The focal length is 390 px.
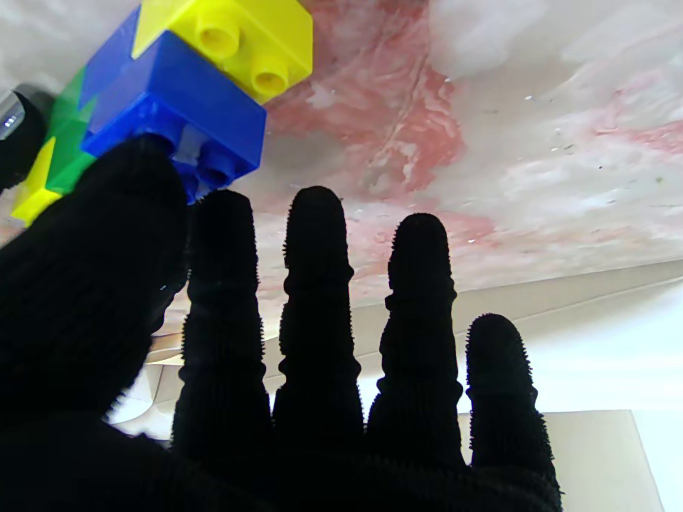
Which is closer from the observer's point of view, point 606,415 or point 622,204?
point 622,204

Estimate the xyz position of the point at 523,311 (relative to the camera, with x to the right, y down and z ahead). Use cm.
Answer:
(18.3, 5.7, 41.2)

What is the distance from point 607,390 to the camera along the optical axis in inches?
14.37

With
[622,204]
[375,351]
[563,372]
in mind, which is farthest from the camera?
[375,351]

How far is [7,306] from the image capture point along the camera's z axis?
0.157 ft

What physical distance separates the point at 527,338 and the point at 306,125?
342mm

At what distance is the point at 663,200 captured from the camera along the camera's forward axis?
0.835 ft

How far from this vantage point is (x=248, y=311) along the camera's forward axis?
0.119m

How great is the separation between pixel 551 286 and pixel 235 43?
1.320 ft

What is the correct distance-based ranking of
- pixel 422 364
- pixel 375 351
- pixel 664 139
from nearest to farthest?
pixel 422 364, pixel 664 139, pixel 375 351

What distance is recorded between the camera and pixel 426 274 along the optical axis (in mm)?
130

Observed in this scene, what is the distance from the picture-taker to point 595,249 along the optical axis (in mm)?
338

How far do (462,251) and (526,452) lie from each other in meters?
0.225

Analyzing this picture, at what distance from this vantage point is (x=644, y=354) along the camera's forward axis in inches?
14.15

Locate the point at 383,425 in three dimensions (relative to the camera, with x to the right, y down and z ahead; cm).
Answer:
(1.2, 5.0, 11.6)

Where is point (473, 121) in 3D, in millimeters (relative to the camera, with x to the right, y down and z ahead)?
(53, -55, 164)

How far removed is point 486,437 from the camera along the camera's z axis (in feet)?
0.389

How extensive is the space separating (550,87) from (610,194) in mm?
124

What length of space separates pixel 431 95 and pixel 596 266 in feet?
1.025

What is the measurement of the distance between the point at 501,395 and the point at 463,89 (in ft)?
0.346

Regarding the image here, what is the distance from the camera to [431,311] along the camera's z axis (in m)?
0.127

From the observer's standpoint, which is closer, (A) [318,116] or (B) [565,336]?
(A) [318,116]

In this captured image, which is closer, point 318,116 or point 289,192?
point 318,116
